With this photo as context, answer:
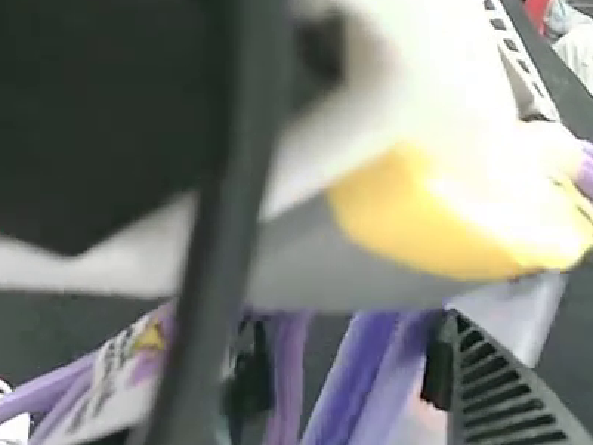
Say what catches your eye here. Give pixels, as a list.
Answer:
- pouch (346,420)

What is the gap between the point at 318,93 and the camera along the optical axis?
0.07m

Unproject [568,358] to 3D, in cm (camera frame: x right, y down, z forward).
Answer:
(16.5, 8.2, 40.4)

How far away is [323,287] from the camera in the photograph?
0.275 feet

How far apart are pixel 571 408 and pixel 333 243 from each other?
35.4 centimetres

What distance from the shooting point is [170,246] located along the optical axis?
7.3cm

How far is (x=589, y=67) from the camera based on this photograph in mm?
1093

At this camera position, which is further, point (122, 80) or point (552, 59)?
point (552, 59)

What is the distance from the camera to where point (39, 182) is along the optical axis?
67 mm

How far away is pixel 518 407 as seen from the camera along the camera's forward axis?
10.3cm

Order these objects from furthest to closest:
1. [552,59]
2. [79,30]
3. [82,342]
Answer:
[552,59] → [82,342] → [79,30]

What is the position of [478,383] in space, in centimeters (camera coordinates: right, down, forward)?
(3.0, 2.6, 11.0)

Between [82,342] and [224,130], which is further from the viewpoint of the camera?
[82,342]

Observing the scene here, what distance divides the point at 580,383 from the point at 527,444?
333 mm

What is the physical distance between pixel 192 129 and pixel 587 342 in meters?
0.41

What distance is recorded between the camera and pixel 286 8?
0.06 metres

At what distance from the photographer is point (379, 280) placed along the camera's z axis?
87 mm
